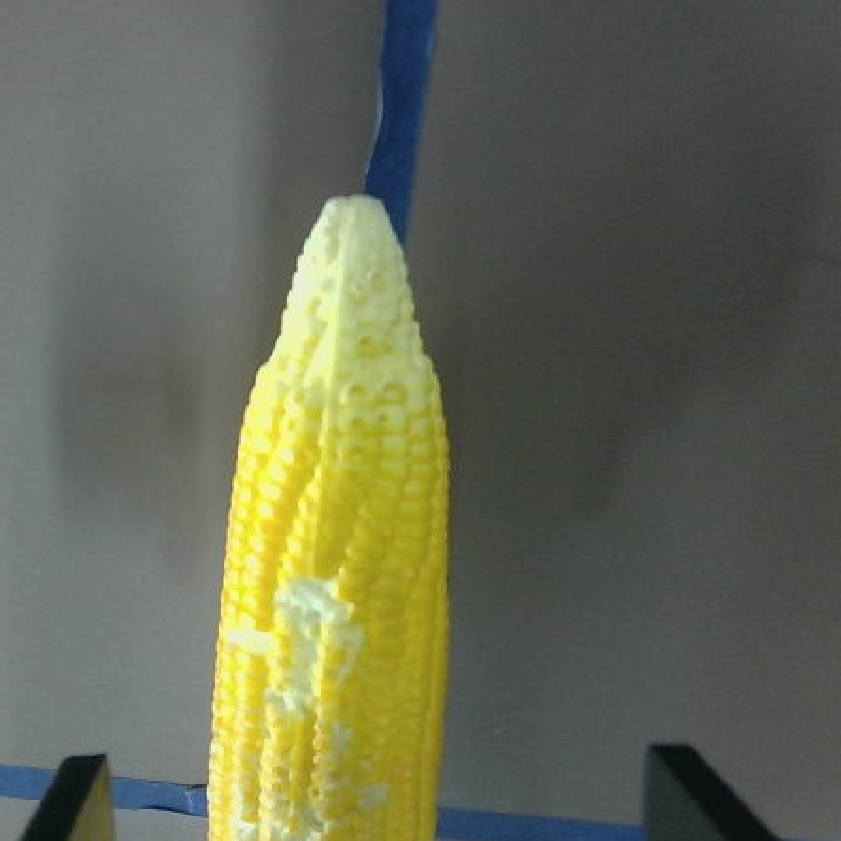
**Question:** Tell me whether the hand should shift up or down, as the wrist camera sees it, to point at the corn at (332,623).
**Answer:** up

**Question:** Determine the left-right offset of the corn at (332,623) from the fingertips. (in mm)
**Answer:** left by 7

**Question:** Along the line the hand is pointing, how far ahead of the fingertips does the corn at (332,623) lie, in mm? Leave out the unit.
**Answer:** 9

